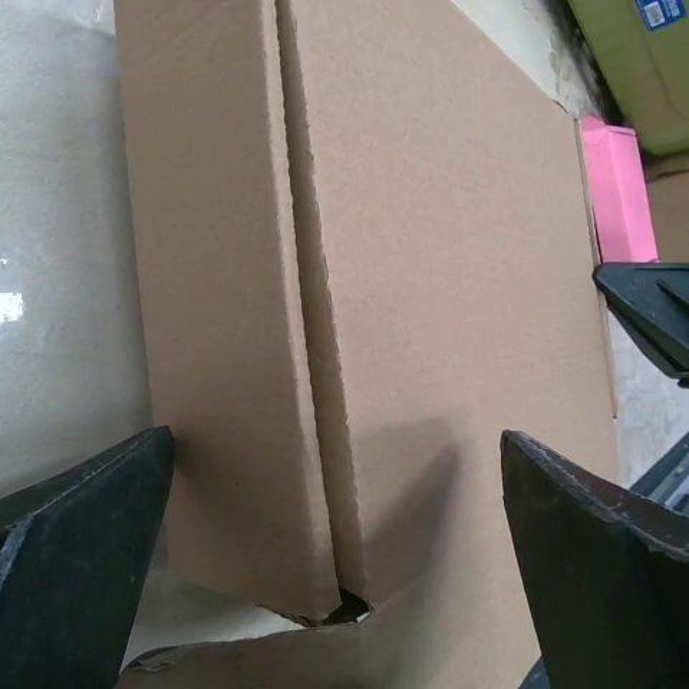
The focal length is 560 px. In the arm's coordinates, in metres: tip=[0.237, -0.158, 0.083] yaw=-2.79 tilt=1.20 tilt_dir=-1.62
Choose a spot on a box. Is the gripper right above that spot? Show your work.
Box: pixel (363, 247)
Going straight down, the gripper lands at: (334, 441)
Offset right in the picture ≈ -0.007 m (measured parallel to the ground, though from here the point appears right of the landing spot)
Offset up in the picture ≈ 0.046 m
Picture right, in the arm's axes = (cos(yaw), sin(yaw)) = (cos(-2.79), sin(-2.79)) = (-0.939, -0.344)
Picture up, in the arm's axes = (-sin(yaw), cos(yaw)) = (0.344, -0.939)
Move = offset right × picture right + offset up × picture up = -0.007 × (-0.939, -0.344) + 0.046 × (0.344, -0.939) = (0.022, -0.041) m
Goal = tip + move = (0.237, -0.158) + (0.022, -0.041) = (0.259, -0.199) m
Length of the move = √(0.022² + (-0.041)²) = 0.047 m
Lined up (within 0.02 m)? 0.047 ≥ 0.02, so no
